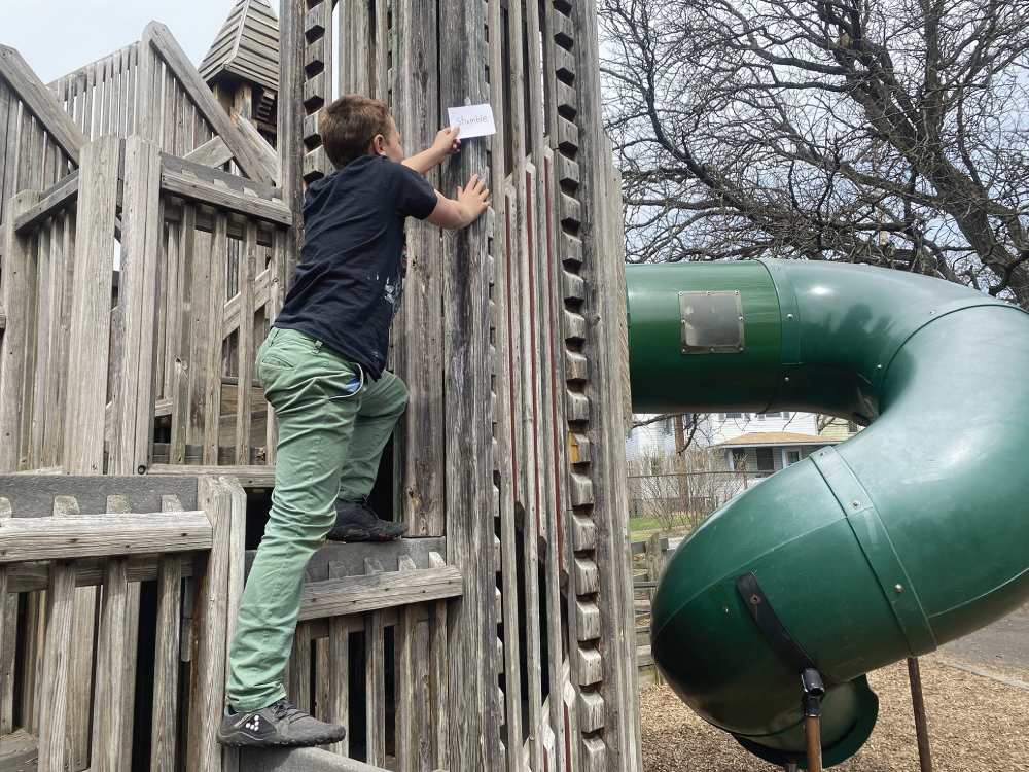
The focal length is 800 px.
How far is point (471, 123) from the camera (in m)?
2.76
